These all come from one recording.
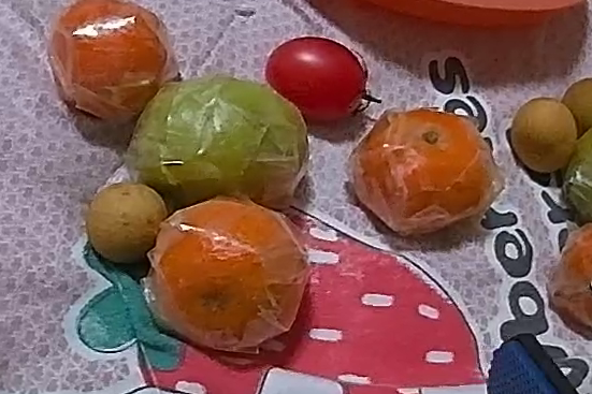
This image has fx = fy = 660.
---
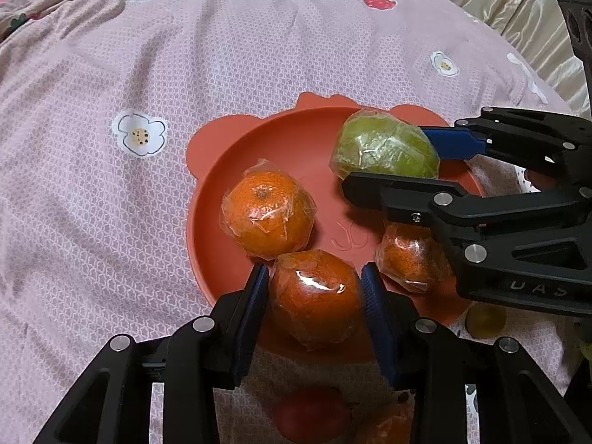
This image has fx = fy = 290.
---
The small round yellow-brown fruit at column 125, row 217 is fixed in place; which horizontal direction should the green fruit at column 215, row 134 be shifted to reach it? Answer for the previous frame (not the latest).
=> Left.
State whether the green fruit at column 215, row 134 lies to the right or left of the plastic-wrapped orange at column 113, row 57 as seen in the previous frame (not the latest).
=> Right.
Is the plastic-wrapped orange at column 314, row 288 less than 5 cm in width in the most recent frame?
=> Yes.
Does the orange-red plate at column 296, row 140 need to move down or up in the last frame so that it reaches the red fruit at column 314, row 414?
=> Down.
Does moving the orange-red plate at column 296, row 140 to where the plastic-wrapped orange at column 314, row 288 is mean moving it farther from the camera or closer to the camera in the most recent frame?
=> Closer.
